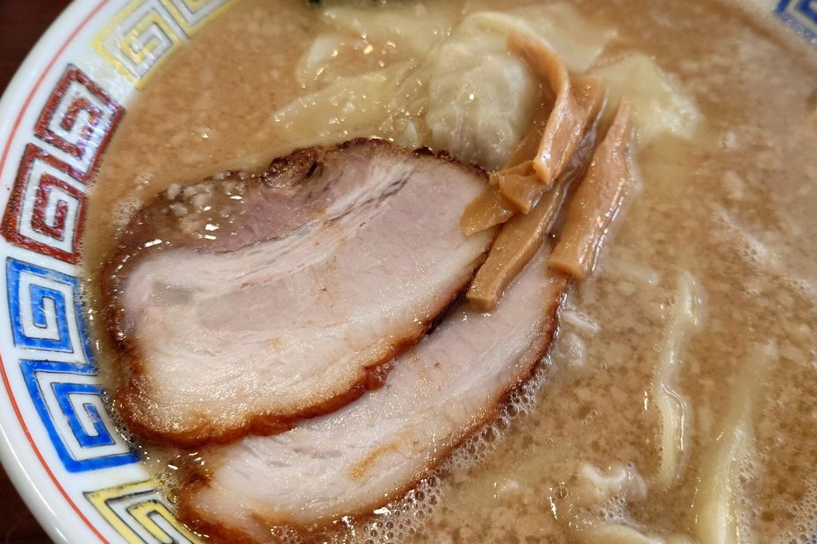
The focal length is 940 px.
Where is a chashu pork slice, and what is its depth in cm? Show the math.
Location: (378, 426)
Endpoints: (201, 530), (564, 287)
Span in the image = √((564 - 201)² + (530 - 287)²) = 437 px
True span ≈ 8.2 cm
Depth = focal length × true span / span in the image = 940 × 8.2 / 437 = 17.6 cm
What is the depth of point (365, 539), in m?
0.17
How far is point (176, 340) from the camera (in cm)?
18.2
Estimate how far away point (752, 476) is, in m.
0.18
